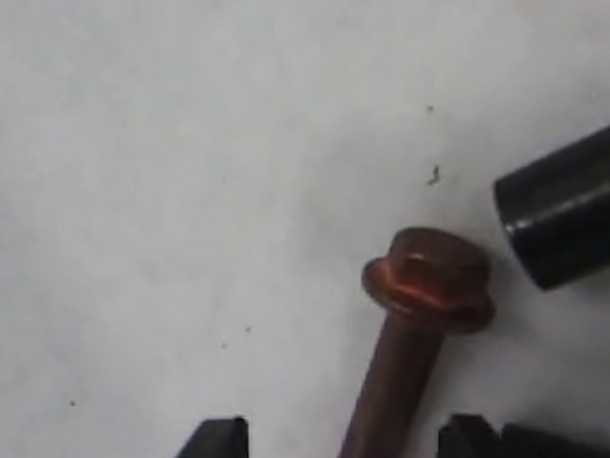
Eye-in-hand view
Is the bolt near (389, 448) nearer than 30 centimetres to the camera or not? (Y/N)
Y.
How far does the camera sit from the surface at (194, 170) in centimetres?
Around 15.0 centimetres.
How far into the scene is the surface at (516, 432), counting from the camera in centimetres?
Around 13.6 centimetres.
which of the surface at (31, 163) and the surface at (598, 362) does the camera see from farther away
The surface at (31, 163).
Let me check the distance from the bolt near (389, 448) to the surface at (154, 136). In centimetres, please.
Around 6.6 centimetres.
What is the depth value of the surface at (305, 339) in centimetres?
Around 14.9 centimetres.
